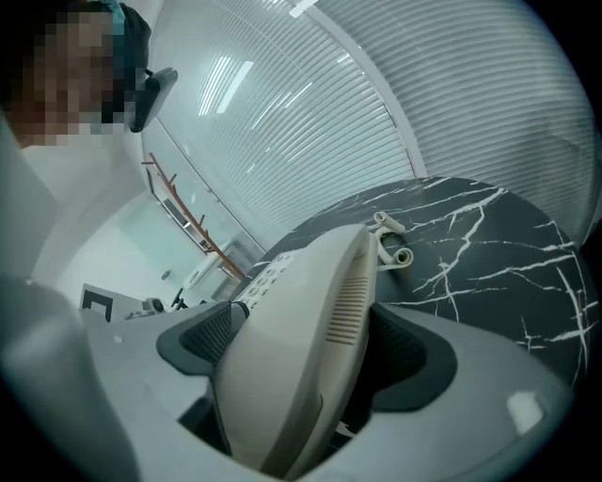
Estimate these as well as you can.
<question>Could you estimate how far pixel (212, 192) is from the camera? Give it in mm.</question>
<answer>878</answer>
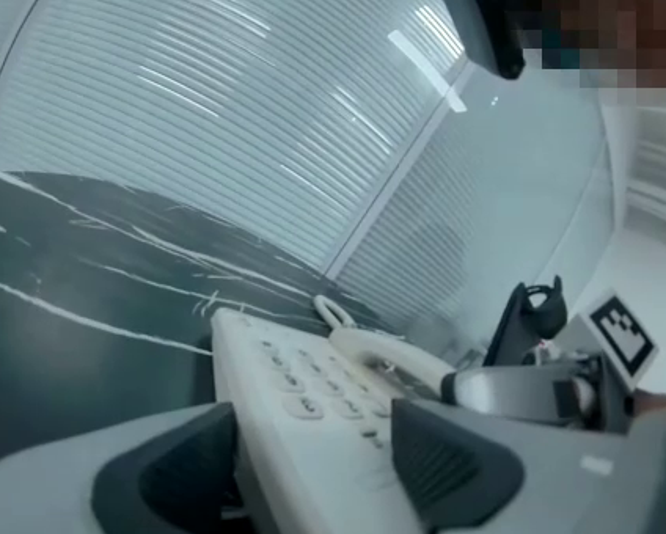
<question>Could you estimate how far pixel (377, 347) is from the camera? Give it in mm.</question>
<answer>140</answer>
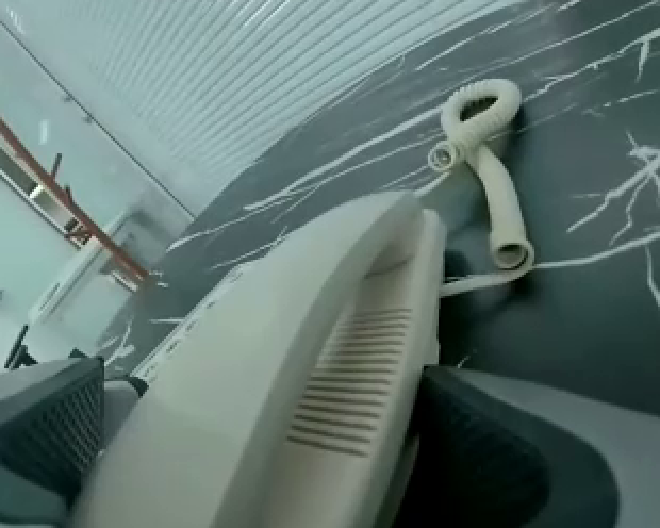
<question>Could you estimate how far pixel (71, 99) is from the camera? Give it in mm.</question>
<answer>678</answer>
